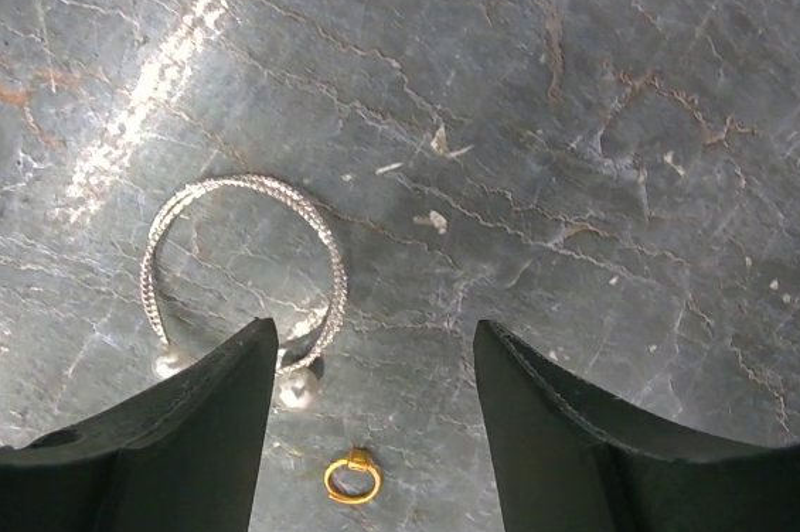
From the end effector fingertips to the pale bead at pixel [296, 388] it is 49 mm.
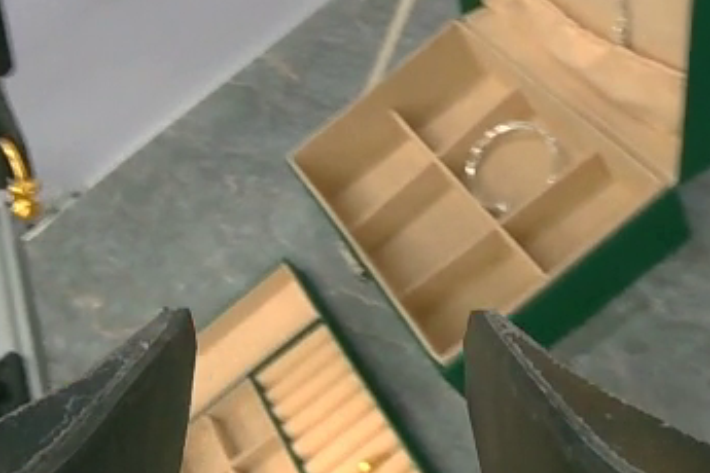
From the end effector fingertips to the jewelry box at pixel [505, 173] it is 448 mm.
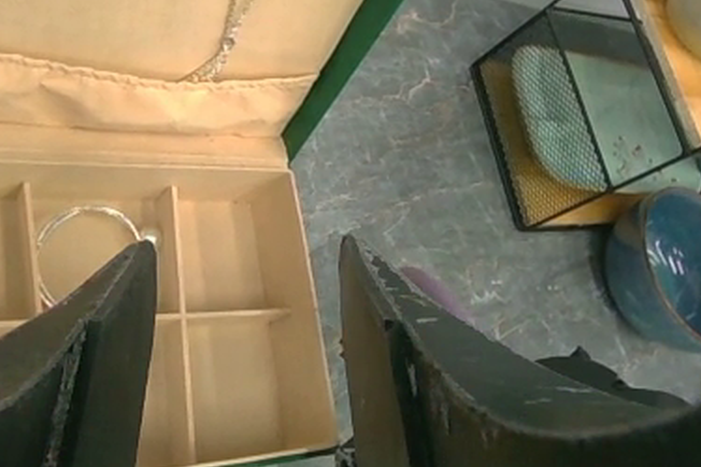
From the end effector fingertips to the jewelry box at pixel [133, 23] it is 234 mm.
